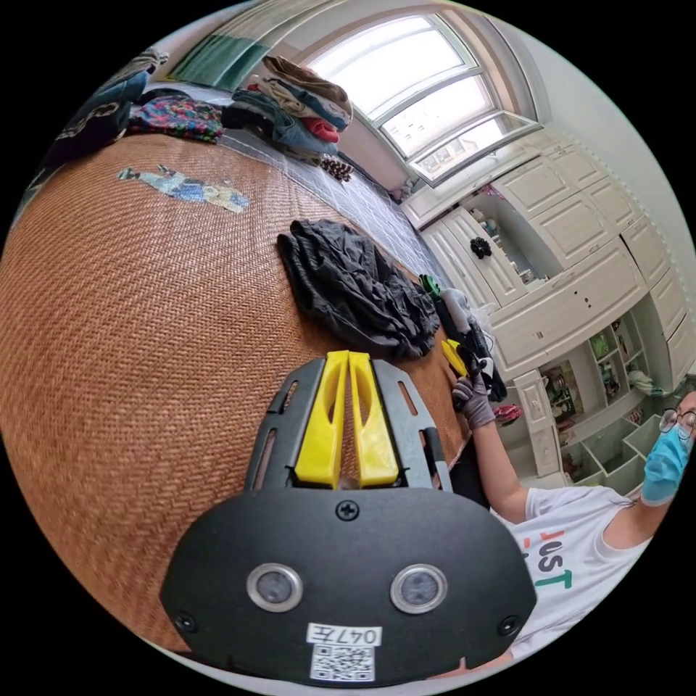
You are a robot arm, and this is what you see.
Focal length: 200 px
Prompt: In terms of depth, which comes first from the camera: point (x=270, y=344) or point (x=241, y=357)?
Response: point (x=241, y=357)

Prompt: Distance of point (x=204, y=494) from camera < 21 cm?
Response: Yes

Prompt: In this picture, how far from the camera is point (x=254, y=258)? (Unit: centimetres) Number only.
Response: 22.3

